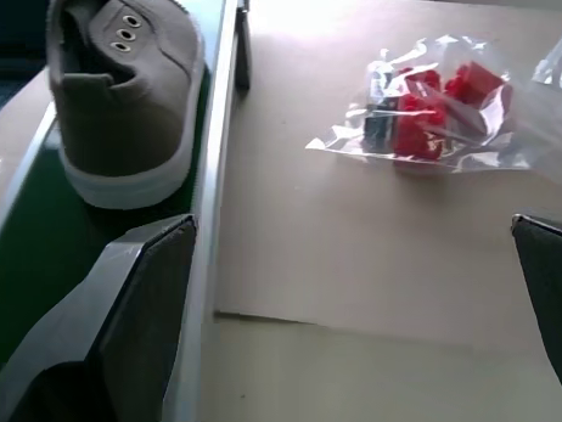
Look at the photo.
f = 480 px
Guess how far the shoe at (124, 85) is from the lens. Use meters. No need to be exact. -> 0.19
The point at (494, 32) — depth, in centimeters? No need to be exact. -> 42
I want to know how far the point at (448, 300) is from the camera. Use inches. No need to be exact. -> 10
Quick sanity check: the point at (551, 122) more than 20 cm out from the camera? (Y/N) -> Y
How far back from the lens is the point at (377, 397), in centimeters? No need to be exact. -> 21
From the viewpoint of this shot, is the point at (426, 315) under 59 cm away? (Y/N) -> Y
